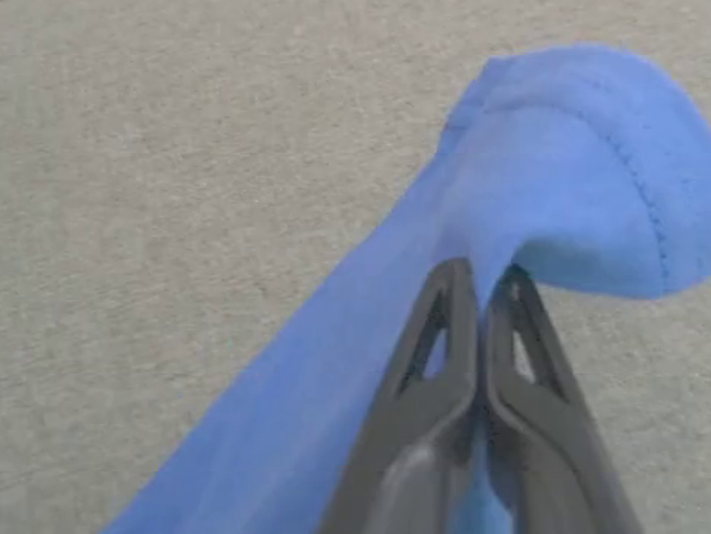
What's the depth to pixel (127, 69), in inches?
Somewhere near 10.0 inches.
Give the depth of pixel (650, 406) relative to the camera. I need it in inches.
I'd estimate 7.4 inches.
Could you estimate how far pixel (479, 32) is from the camera, in inches?
About 9.4 inches from the camera.
What depth does the camera see pixel (25, 222) at, in inches?
I'd estimate 9.2 inches.
Find the distance between pixel (358, 95) and the camera. I need it in inches.
Roughly 9.2 inches.
What is the depth value of pixel (187, 104), in inches?
It's 9.5 inches away.
